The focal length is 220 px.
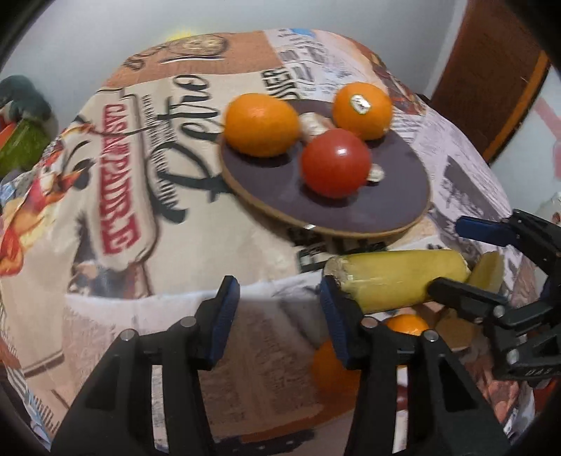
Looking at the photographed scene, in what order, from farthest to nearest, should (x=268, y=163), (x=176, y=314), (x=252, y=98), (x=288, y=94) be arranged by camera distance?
(x=288, y=94) > (x=268, y=163) > (x=252, y=98) > (x=176, y=314)

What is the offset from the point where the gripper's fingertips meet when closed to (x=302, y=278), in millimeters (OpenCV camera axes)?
(14, -1, 4)

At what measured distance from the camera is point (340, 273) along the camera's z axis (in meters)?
0.108

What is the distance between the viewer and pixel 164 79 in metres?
0.249

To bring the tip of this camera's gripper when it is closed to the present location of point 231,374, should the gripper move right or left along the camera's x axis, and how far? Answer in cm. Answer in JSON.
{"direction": "left", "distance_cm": 2.8}

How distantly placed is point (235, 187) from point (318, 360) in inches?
4.53

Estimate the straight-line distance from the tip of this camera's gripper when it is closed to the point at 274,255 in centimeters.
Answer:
2.0

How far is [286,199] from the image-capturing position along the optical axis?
0.149 meters

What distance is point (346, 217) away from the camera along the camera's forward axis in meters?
0.146

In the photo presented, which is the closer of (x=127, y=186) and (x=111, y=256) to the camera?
(x=111, y=256)

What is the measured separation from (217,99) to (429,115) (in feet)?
1.121

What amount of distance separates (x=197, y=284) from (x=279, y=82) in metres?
0.291

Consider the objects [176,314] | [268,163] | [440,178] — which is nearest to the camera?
[176,314]

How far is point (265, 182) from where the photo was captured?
0.514 ft

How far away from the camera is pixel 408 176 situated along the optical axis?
175mm

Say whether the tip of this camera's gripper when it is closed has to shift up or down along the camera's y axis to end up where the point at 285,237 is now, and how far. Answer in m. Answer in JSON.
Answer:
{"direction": "up", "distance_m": 0.027}

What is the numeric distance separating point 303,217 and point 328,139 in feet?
0.171

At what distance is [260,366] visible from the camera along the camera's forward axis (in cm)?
10.4

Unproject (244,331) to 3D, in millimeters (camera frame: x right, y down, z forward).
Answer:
(-22, 62, 114)

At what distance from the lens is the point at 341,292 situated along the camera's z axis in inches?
3.85

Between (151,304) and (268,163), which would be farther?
(268,163)

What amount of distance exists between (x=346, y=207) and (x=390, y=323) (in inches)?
3.41

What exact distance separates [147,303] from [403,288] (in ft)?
0.516

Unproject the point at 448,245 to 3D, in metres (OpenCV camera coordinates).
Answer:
(0.155, 0.018, 0.154)

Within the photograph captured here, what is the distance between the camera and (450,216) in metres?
0.173

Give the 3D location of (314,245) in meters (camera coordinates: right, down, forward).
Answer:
(0.023, 0.013, 0.147)

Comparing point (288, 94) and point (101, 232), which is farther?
point (288, 94)
